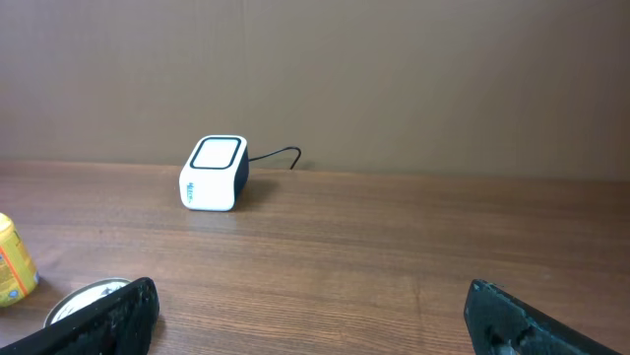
- How far is the round tin @ (x=96, y=290) laterally from where the fingertips are? I need it in cm. A rough figure will do.
= 21 left
- sideways offset the yellow can vs gripper
I need it in cm. A rough figure will do.
= 32 left
- Looking at this photo, what's the depth of the yellow can? I need it in cm. A rough figure will do. Digits only.
= 34
- Along the viewing direction, how far away is the round tin @ (x=96, y=290)? I need it in cm. A rough figure will do. Digits only.
= 31
